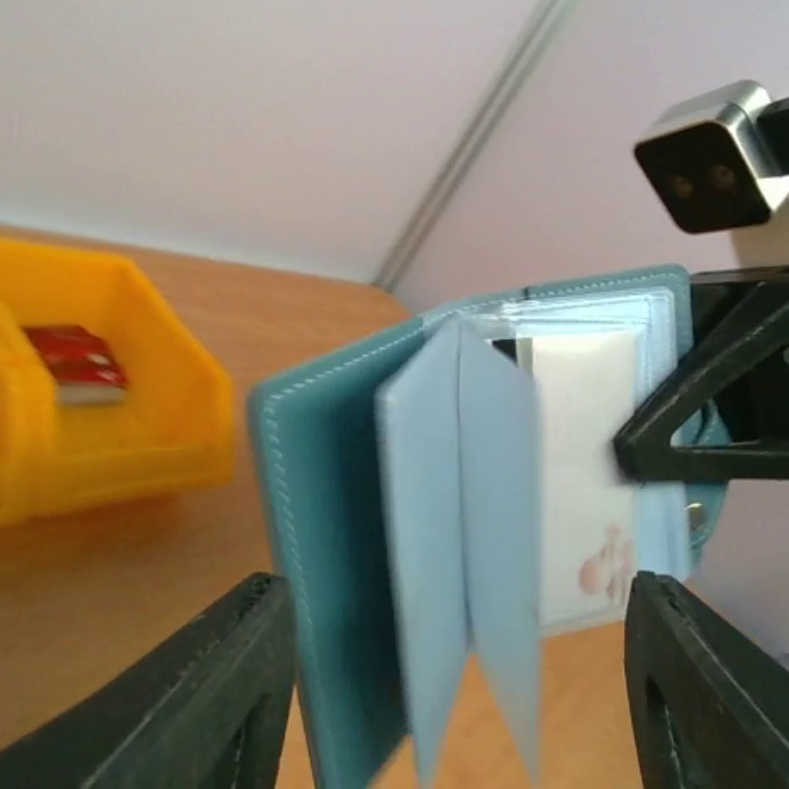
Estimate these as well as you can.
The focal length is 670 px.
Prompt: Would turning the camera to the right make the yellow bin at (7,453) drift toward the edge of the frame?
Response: Yes

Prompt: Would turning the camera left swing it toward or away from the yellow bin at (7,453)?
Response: Toward

